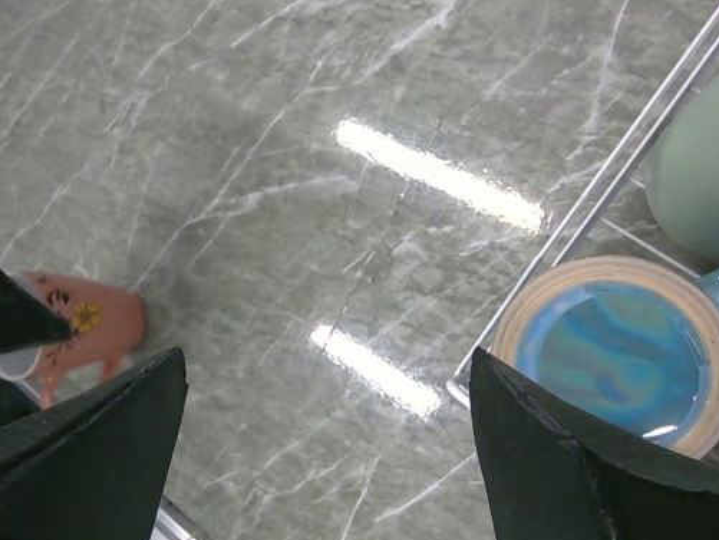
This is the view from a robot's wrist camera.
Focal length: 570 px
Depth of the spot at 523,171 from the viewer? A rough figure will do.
roughly 374 millimetres
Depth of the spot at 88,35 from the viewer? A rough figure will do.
roughly 534 millimetres
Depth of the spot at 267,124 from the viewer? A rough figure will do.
roughly 451 millimetres
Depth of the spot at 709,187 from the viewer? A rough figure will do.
roughly 216 millimetres
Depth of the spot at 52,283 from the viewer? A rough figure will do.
roughly 418 millimetres
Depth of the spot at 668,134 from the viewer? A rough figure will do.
roughly 269 millimetres
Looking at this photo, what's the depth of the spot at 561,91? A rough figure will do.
roughly 368 millimetres
